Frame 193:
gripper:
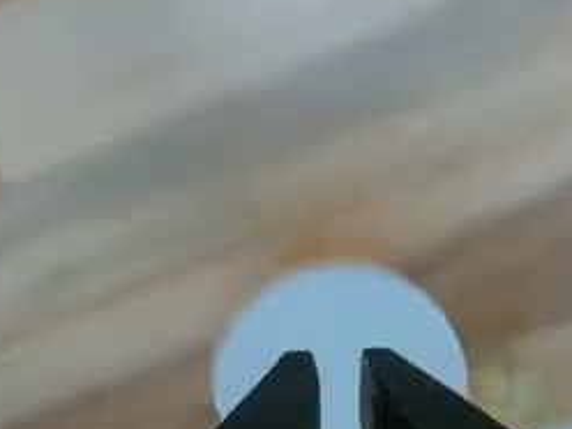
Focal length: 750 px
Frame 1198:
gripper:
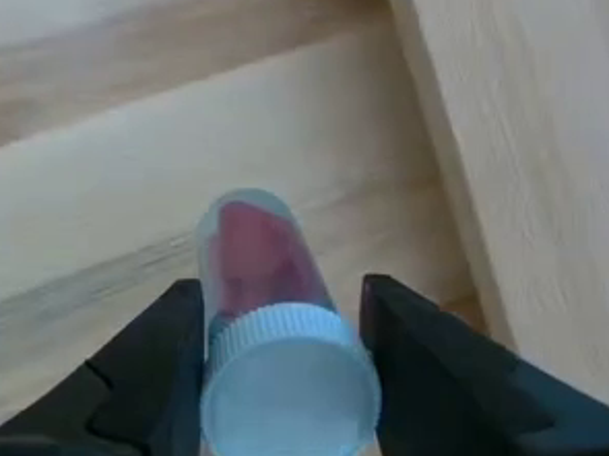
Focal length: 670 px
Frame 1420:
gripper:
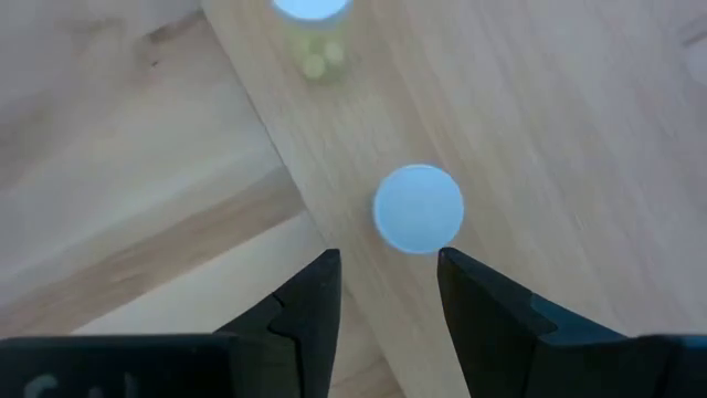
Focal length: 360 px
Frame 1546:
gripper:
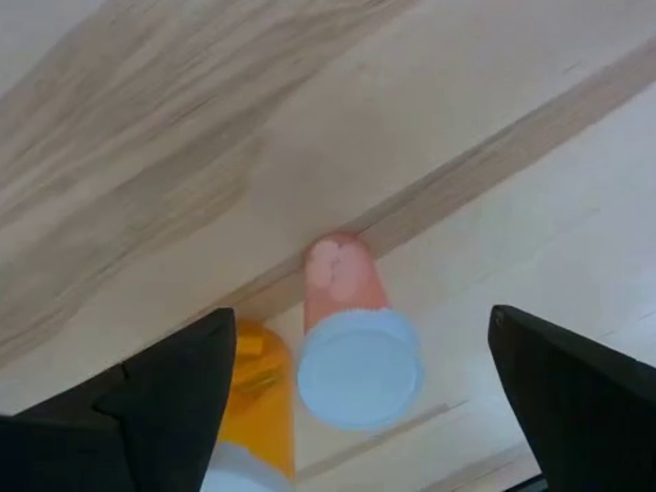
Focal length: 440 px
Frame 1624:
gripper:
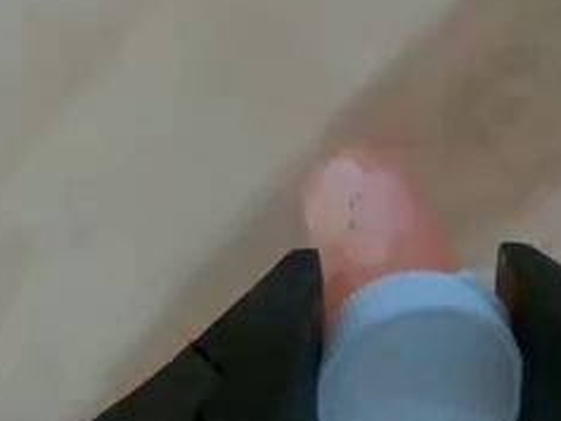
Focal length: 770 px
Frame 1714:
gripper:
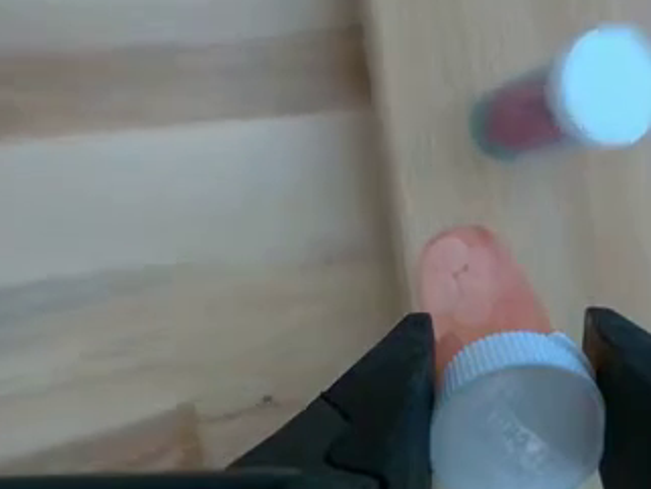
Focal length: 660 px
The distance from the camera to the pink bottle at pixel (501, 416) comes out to 8.4 centimeters.
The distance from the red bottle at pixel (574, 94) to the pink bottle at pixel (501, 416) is 7.9 centimeters.
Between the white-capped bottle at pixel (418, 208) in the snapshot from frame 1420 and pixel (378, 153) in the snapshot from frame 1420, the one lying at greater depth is pixel (378, 153) in the snapshot from frame 1420.
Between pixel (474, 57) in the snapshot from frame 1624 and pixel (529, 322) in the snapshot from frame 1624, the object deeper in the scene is pixel (474, 57) in the snapshot from frame 1624.
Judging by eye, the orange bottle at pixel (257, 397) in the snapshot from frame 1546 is 13.2 centimeters from the camera.
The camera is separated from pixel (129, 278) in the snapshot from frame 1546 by 14.6 centimeters.
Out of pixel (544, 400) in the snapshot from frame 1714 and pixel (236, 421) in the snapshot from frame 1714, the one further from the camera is pixel (236, 421) in the snapshot from frame 1714.
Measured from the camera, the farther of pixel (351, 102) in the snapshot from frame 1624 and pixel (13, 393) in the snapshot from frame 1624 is pixel (13, 393) in the snapshot from frame 1624.
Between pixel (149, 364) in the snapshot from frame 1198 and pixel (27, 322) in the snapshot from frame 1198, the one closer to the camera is pixel (149, 364) in the snapshot from frame 1198.
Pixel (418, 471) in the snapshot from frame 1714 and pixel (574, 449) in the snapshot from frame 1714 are 2.3 centimeters apart.
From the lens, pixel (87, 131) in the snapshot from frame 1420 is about 20.1 centimeters away.
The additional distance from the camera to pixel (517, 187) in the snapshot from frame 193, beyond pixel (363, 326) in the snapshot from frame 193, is 6.4 centimeters.
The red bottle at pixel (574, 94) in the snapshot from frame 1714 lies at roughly 13.3 centimeters from the camera.
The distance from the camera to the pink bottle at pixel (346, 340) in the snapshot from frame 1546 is 9.1 centimeters.
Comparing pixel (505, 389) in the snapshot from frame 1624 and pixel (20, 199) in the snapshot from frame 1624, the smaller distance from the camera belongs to pixel (505, 389) in the snapshot from frame 1624.
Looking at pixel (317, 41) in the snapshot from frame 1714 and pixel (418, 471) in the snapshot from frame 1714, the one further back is pixel (317, 41) in the snapshot from frame 1714.
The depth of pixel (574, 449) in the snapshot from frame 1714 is 8.4 centimeters.
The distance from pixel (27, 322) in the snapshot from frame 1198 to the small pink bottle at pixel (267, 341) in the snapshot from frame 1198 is 13.7 centimeters.
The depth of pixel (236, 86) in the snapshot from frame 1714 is 22.9 centimeters.
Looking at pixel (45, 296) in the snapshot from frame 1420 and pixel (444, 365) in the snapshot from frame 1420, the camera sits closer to pixel (444, 365) in the snapshot from frame 1420.
